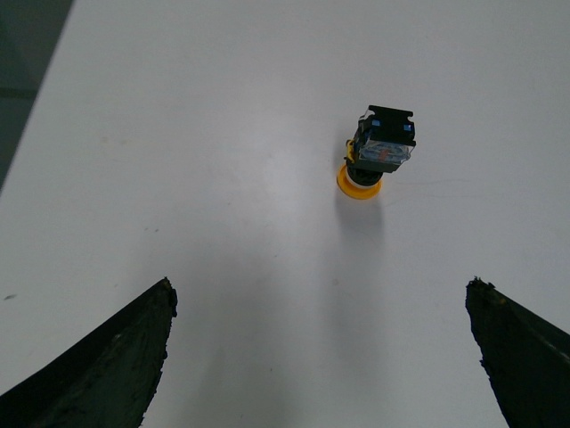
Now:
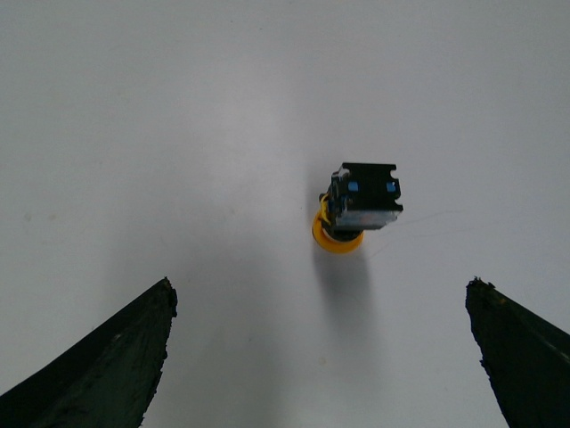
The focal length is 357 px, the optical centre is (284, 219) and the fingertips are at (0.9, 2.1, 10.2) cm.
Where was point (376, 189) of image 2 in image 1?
[395, 127]
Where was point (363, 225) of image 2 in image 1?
[382, 162]
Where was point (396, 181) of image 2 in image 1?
[412, 124]
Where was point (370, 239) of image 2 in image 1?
[387, 191]
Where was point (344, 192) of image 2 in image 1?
[368, 127]
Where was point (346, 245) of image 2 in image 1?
[366, 192]
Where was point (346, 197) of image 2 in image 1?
[369, 132]
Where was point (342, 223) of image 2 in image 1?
[363, 157]
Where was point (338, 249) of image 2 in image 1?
[358, 195]
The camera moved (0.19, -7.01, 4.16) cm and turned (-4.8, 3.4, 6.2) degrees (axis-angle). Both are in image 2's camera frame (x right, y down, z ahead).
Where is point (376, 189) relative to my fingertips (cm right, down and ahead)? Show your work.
In image 1: (395, 127)
Lens distortion: small
Without the rotation = (395, 127) rotated by (4.8, -3.4, -6.2) degrees = (363, 86)
Shift in y = 86 − 189 = -103 px
Pixels from centre = 86 − 219 = -133 px
Depth = (focal length × move down − pixels from centre × move ahead) / shift = (357 × (-7.01) − (-133) × 4.16) / (-103) = (-2502.57 − (-553.28)) / (-103) = -1949.29 / (-103) = 18.9 cm
Right of the camera = (x − centre x) × depth / focal length = (376 − 284) × 18.9 / 357 = 4.9 cm
Down from the camera = (y − centre y) × depth / focal length = (189 − 219) × 18.9 / 357 = -1.6 cm
From the fingertips = (right, down, depth) − fingertips = (4.9, -1.6, 18.9) − (0.9, 2.1, 10.2) = (4.0, -3.7, 8.7) cm
If I closed now, would that point be between the fingertips? no
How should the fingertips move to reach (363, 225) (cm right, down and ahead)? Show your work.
In image 1: (382, 162)
Lens distortion: small
Without the rotation = (382, 162) rotated by (4.8, -3.4, -6.2) degrees = (353, 123)
Shift in y = 123 − 225 = -102 px
Pixels from centre = 123 − 219 = -96 px
Depth = (focal length × move down − pixels from centre × move ahead) / shift = (357 × (-7.01) − (-96) × 4.16) / (-102) = (-2502.57 − (-399.36)) / (-102) = -2103.21 / (-102) = 20.6 cm
Right of the camera = (x − centre x) × depth / focal length = (363 − 284) × 20.6 / 357 = 4.6 cm
Down from the camera = (y − centre y) × depth / focal length = (225 − 219) × 20.6 / 357 = 0.3 cm
From the fingertips = (right, down, depth) − fingertips = (4.6, 0.3, 20.6) − (0.9, 2.1, 10.2) = (3.7, -1.8, 10.4) cm
If I closed now, would that point be between the fingertips? no
